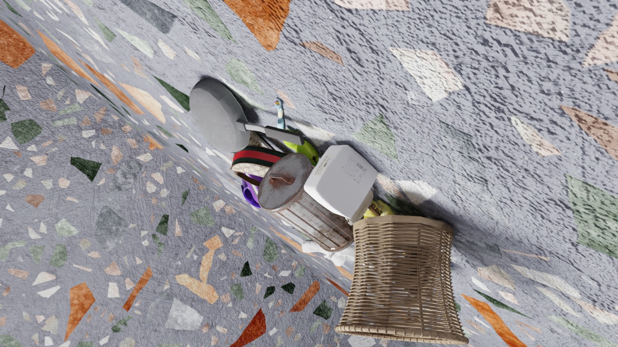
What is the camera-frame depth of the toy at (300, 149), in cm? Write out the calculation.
Edges: (283, 141), (316, 164)
Physical span across the line of sight ≈ 8.4 cm
Apparent span = sqrt((316 - 283)^2 + (164 - 141)^2) = 40 px
Focal length ≈ 440 px
Depth = focal length * physical span / apparent span = 440 * 8.4 / 40 = 92.4 cm
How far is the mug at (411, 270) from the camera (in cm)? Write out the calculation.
Edges: (390, 272), (439, 271)
Physical span across the line of sight ≈ 11.0 cm
Apparent span = sqrt((439 - 390)^2 + (272 - 271)^2) = 49 px
Depth = focal length * physical span / apparent span = 440 * 11.0 / 49 = 98.8 cm
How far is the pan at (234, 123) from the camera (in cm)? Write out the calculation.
Edges: (203, 77), (303, 143)
Physical span across the line of sight ≈ 25.1 cm
Apparent span = sqrt((303 - 203)^2 + (143 - 77)^2) = 120 px
Depth = focal length * physical span / apparent span = 440 * 25.1 / 120 = 92.0 cm
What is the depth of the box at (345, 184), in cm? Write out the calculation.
Edges: (316, 164), (371, 203)
Physical span across the line of sight ≈ 12.4 cm
Apparent span = sqrt((371 - 316)^2 + (203 - 164)^2) = 67 px
Depth = focal length * physical span / apparent span = 440 * 12.4 / 67 = 81.4 cm
